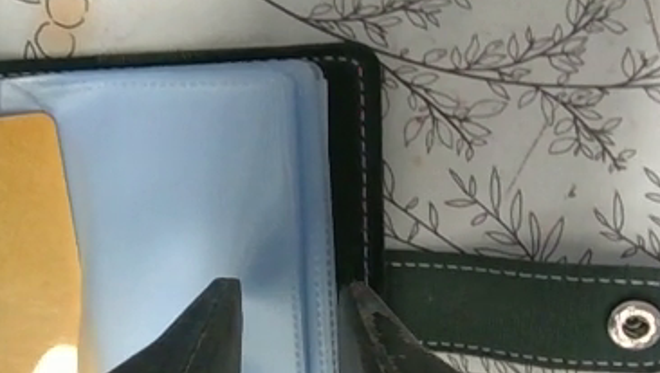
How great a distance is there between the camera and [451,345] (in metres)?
0.16

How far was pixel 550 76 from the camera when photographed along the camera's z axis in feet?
0.48

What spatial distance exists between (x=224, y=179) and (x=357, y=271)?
3.2 cm

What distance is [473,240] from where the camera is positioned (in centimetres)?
15.6

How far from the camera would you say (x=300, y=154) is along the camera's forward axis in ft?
0.49

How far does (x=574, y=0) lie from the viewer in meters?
0.14

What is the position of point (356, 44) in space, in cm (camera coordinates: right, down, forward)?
(0.5, -2.7, 15.1)

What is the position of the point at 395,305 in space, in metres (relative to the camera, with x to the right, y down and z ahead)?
(0.013, 0.024, 0.159)

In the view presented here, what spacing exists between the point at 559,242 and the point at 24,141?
0.355ft

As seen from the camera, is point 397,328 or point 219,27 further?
point 219,27

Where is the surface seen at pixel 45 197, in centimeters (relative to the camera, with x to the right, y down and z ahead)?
(-5.9, 0.2, 15.8)

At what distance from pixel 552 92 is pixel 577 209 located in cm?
2.3

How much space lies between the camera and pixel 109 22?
0.16 m

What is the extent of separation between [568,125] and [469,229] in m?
0.03

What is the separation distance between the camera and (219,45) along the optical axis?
156 mm

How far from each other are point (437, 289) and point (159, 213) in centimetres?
5.8

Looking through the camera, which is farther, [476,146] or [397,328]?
[476,146]

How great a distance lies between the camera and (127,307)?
6.36 inches

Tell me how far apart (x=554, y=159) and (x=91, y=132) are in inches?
3.58

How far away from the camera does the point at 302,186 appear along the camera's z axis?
5.87 inches

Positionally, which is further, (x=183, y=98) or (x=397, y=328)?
(x=183, y=98)
